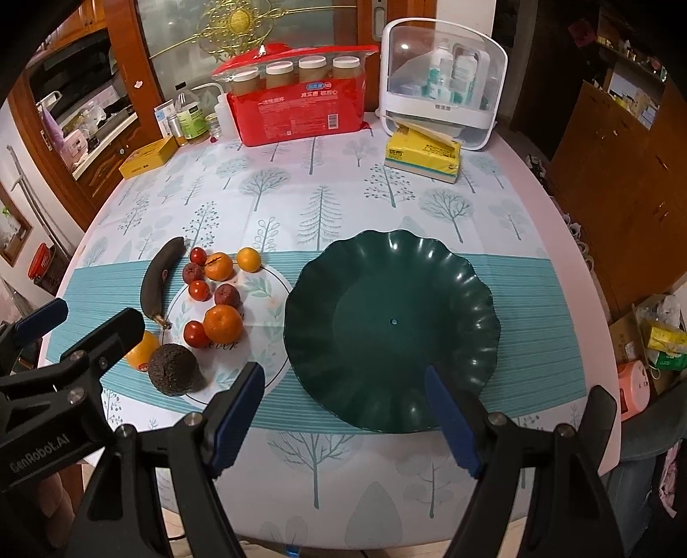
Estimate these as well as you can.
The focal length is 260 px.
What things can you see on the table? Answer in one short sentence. I can see a large wavy-edged plate, assorted fruit and small tomatoes, a red package of jars, a clear-fronted white case, bottles and yellow packages.
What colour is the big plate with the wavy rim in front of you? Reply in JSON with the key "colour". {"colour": "dark green"}
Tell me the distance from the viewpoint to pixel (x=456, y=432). approximately 7.9 cm
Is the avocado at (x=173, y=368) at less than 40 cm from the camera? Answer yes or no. yes
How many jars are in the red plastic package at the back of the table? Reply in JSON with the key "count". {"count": 4}
